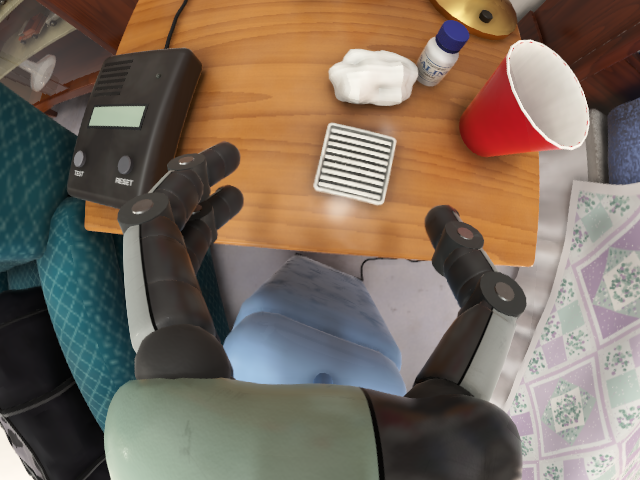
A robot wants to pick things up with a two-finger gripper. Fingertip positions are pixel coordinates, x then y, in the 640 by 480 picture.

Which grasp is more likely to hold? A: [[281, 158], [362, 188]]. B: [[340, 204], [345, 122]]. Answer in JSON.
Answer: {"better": "B", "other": "finger_hits_object"}

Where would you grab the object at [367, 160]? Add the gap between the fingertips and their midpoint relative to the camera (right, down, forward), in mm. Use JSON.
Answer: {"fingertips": [[309, 155], [398, 176]], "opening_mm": 88, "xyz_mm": [33, -72, 256]}

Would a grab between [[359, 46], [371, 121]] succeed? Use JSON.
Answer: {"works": true}

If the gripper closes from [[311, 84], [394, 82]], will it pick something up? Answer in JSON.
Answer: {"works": false, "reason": "finger_hits_object"}

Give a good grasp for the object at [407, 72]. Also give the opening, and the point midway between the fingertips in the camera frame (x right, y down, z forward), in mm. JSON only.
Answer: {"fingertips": [[371, 47], [371, 120]], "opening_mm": 87, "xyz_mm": [51, -156, 238]}

